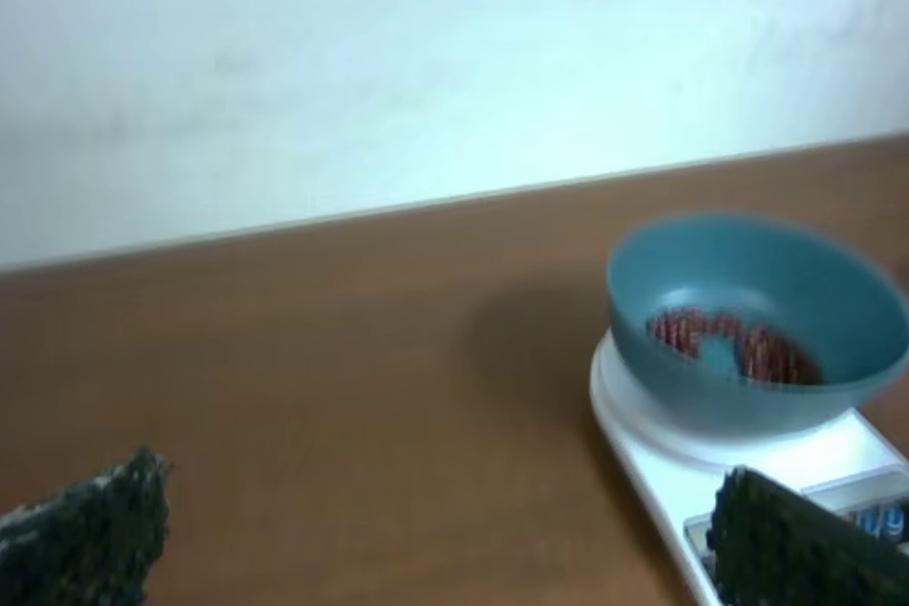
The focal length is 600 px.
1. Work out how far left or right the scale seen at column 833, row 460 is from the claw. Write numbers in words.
right: two hundred twenty-seven millimetres
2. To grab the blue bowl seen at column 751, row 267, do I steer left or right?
right
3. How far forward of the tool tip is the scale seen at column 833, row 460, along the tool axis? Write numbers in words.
one hundred ninety-six millimetres
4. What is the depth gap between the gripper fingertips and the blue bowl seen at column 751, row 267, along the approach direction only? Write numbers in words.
three hundred eleven millimetres
